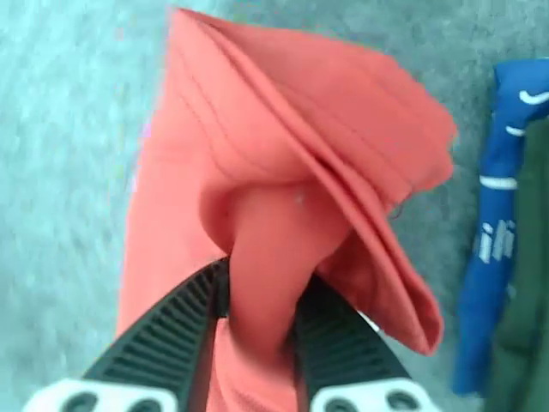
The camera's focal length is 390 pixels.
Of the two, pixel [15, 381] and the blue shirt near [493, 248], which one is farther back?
Pixel [15, 381] is the more distant one.

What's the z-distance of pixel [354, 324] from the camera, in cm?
The depth is 10.0 centimetres.

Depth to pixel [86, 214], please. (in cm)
20.8 centimetres.

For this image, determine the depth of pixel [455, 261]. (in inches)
Its depth is about 8.0 inches.

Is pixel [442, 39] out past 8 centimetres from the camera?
Yes.

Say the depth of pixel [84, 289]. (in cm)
Looks like 22.2 centimetres.

